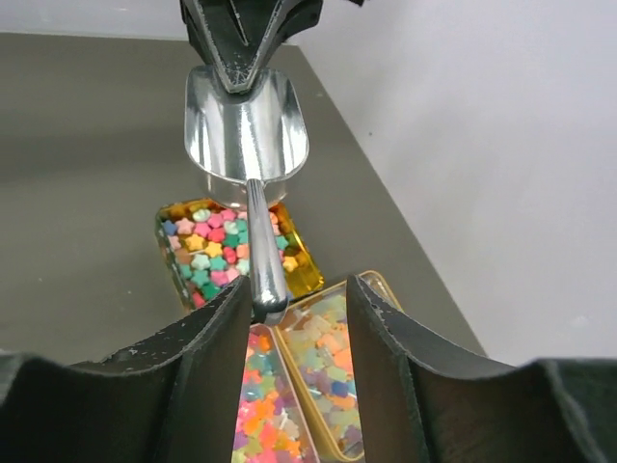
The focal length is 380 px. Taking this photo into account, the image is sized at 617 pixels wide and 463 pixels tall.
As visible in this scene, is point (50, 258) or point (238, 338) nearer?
point (238, 338)

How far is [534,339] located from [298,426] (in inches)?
14.78

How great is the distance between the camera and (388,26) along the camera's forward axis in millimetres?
641

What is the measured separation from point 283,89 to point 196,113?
2.08 inches

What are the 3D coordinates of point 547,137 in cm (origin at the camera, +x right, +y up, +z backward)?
(30.8, 12.5, -48.2)

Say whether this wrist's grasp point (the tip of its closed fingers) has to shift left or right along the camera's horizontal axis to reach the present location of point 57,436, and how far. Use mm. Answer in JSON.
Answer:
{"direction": "left", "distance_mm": 21}

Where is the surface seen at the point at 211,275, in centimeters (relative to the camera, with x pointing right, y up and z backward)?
(-12.2, -5.1, -47.7)

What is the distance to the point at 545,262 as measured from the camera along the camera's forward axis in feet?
1.71

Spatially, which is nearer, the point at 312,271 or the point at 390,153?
the point at 312,271

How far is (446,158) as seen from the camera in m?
0.61

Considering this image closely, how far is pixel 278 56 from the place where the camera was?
0.79m

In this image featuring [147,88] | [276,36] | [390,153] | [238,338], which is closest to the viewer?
[238,338]

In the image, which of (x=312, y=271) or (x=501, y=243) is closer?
(x=312, y=271)

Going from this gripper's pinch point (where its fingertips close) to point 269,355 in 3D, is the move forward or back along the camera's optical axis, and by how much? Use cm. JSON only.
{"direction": "forward", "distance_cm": 30.7}

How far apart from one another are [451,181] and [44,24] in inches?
28.66

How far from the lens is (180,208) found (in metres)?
0.49

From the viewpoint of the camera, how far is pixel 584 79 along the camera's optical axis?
1.429 ft

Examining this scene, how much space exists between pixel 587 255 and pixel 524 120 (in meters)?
0.19

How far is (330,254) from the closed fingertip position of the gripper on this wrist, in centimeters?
44.3

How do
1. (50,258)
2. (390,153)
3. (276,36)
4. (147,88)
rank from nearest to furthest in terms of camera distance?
(276,36) < (50,258) < (147,88) < (390,153)

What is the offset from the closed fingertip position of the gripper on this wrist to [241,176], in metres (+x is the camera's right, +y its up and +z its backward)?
(-0.027, 0.047, -0.027)

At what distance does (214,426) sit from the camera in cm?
8.5

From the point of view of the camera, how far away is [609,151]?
432 mm

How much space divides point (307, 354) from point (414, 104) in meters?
0.44

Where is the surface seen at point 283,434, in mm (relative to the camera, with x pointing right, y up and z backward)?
(-28, -225, -423)

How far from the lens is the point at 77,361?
393 millimetres

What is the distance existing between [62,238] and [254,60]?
35.9cm
